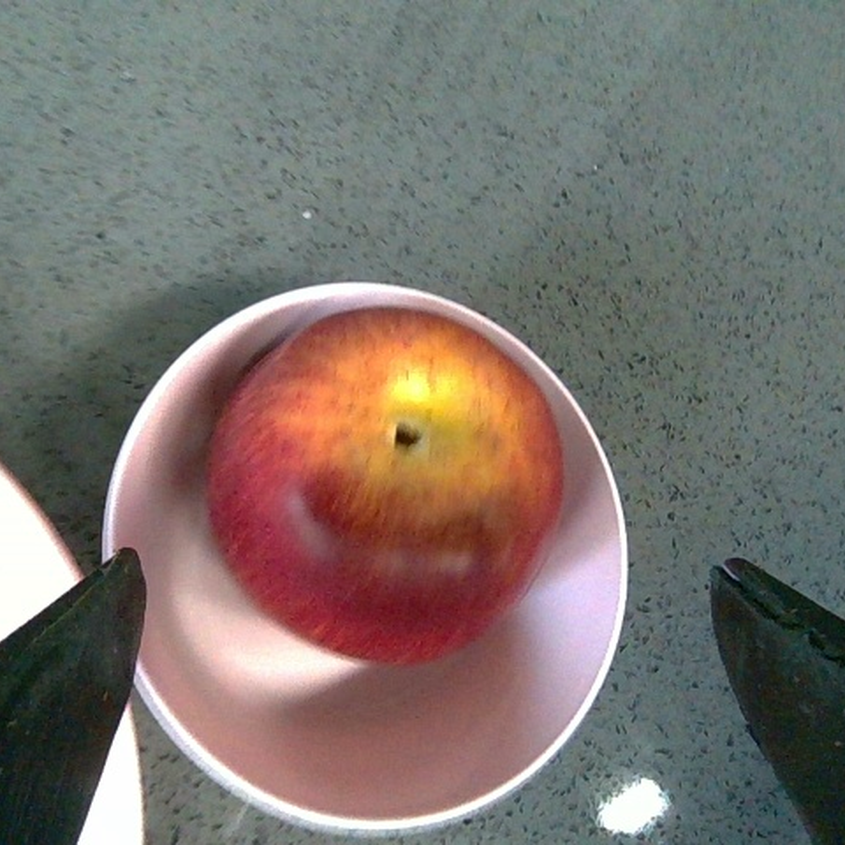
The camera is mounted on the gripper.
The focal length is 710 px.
Teleop here — fingers closer to the bowl at [458, 752] or the apple?
(A) the apple
(B) the bowl
(A)
